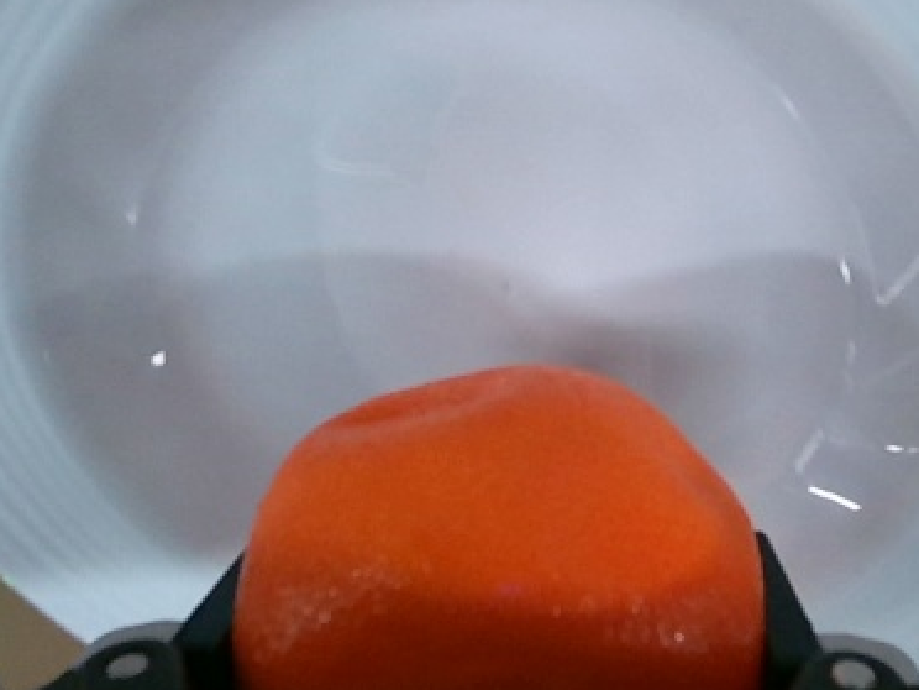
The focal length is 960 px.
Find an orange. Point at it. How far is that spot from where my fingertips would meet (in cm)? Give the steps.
Where the fingertips would meet: pixel (515, 600), depth ≈ 16.4 cm
Orange: pixel (500, 612), depth ≈ 11.3 cm
Ahead = object depth - fingertip depth = 11.3 - 16.4 = -5.1 cm
Right of the fingertips ≈ 0.1 cm
Down from the fingertips ≈ -1.8 cm
Total distance = √(ahead² + right² + down²) = √((-5.1)² + 0.1² + (-1.8)²) = 5.4 cm
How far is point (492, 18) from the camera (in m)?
0.147
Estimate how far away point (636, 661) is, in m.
0.112
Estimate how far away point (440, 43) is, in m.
0.149
